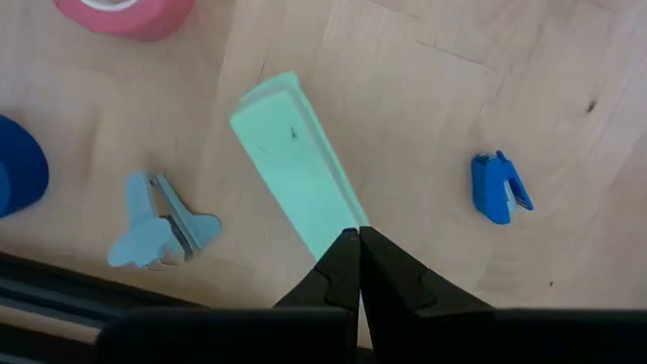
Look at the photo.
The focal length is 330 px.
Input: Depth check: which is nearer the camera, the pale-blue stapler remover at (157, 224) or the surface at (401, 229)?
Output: The pale-blue stapler remover at (157, 224) is nearer the lens.
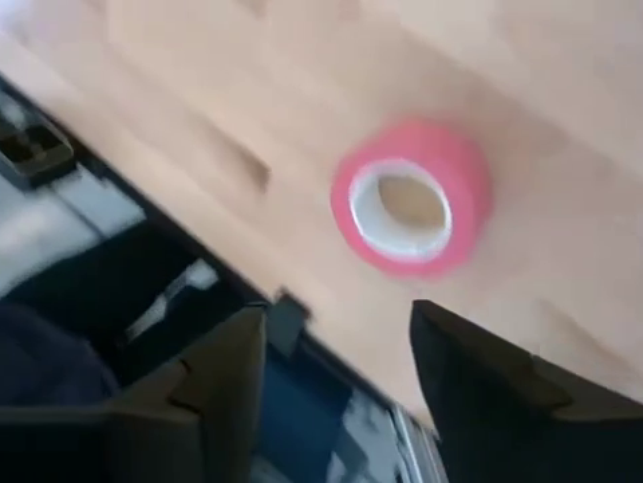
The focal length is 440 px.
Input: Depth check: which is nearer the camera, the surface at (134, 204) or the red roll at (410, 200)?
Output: The red roll at (410, 200) is nearer the lens.
